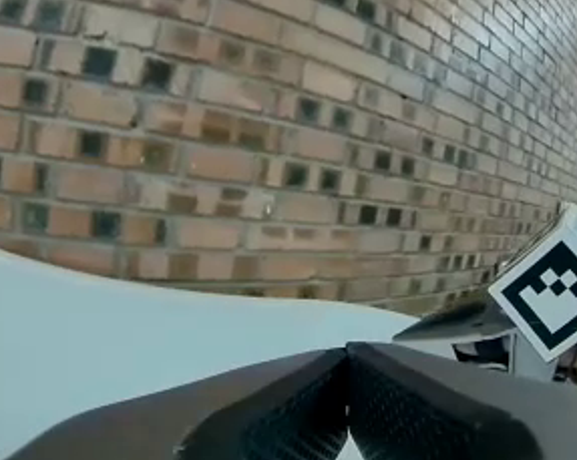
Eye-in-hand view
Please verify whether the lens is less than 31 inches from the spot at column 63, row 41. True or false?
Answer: True.
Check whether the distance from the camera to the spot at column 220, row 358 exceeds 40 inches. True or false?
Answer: False.
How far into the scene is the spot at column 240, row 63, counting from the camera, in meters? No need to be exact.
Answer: Around 0.44 meters.
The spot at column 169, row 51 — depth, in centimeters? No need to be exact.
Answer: Around 40 centimeters.
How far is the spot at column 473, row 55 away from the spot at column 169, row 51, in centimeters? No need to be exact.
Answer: Around 73 centimeters.
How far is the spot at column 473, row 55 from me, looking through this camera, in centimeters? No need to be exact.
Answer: Around 62 centimeters.
